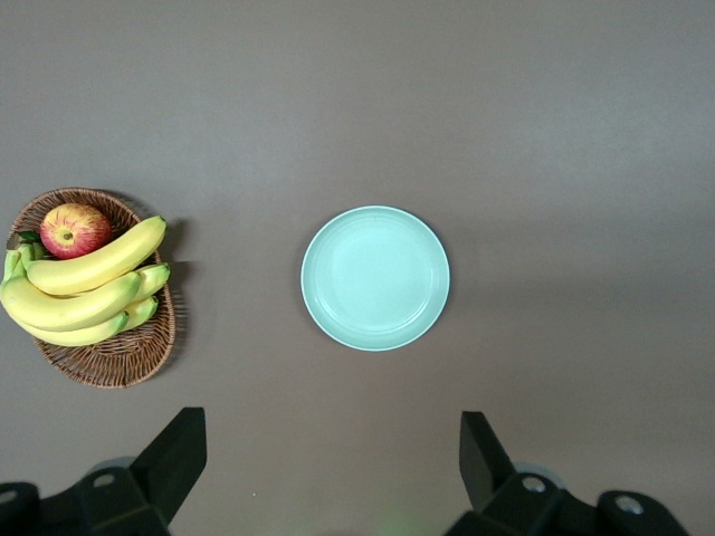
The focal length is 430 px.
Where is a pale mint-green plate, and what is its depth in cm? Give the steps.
Location: (375, 267)
Opposite edges: (301, 271), (448, 285)
Span in pixels = sqrt((448 - 301)**2 + (285 - 271)**2) = 148 px
Real span ~ 19.9 cm
Distance = focal length * real span / span in pixels = 430 * 19.9 / 148 = 57.8 cm
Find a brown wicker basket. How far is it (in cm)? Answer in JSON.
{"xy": [115, 363], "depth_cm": 61.6}
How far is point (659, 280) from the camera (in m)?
0.606
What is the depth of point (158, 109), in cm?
56.2
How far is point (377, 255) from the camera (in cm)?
59.6
